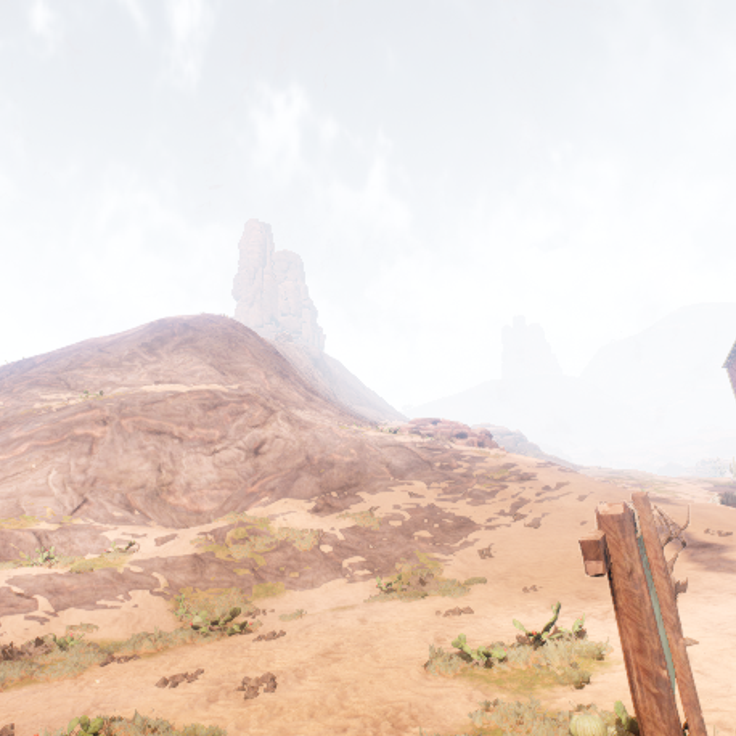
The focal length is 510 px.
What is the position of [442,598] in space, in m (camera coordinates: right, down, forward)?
(1.96, 6.11, 13.71)

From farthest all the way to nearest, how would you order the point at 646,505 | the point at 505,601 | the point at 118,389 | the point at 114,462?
the point at 118,389
the point at 114,462
the point at 505,601
the point at 646,505

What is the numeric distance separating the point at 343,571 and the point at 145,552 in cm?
681

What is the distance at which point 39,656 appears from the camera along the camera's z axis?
1107cm

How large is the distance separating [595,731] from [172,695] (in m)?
6.18

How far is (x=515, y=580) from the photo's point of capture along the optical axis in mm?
14777

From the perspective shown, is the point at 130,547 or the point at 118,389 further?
the point at 118,389

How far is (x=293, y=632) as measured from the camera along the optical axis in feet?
38.0

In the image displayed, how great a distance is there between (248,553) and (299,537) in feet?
6.09

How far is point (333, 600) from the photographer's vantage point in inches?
585

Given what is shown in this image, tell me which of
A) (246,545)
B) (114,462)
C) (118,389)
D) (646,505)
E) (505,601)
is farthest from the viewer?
(118,389)

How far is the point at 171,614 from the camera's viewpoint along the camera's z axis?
1390 centimetres

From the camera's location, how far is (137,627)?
13095mm

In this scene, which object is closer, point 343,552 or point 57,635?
point 57,635

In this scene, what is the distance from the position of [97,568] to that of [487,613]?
1157 centimetres

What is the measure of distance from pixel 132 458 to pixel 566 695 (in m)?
21.8

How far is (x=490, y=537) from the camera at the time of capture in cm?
1906

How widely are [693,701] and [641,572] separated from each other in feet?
10.5

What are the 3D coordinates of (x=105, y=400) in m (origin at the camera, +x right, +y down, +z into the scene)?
(-13.95, 1.80, 27.28)

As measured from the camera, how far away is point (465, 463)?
2648 cm

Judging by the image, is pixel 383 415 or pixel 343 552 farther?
pixel 383 415

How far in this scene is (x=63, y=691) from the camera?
8.80 meters

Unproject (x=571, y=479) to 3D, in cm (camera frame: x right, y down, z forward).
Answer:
(938, 520, 2391)
